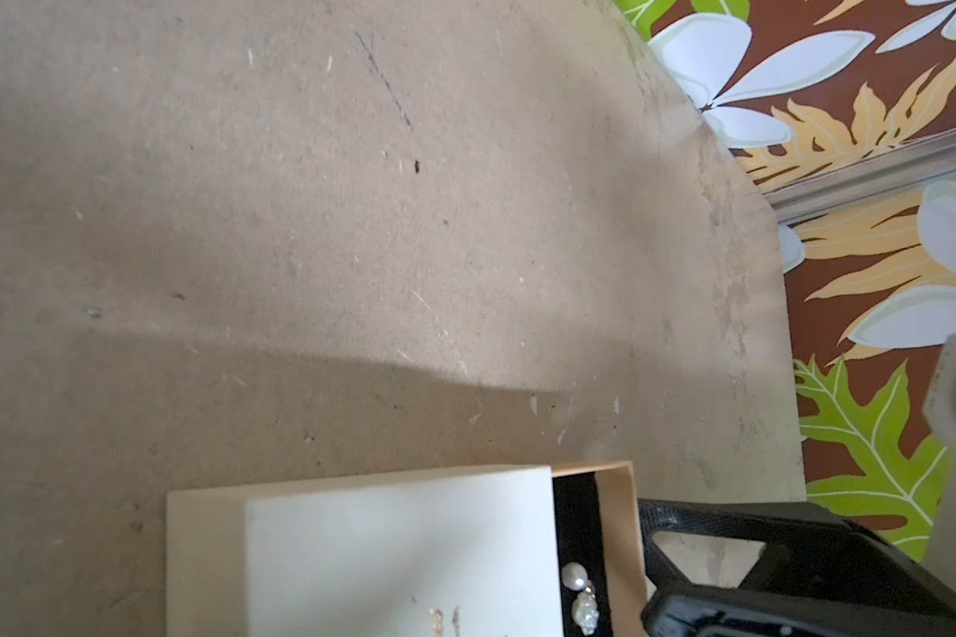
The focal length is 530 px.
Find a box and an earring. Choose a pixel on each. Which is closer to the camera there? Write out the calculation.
Box: pixel (369, 633), depth ≈ 9.2 cm
Earring: pixel (582, 617), depth ≈ 17.3 cm
Compare the depths: 9.2 < 17.3
Answer: box
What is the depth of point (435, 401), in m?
0.168
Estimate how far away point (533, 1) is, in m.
0.241
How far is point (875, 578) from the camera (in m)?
0.170
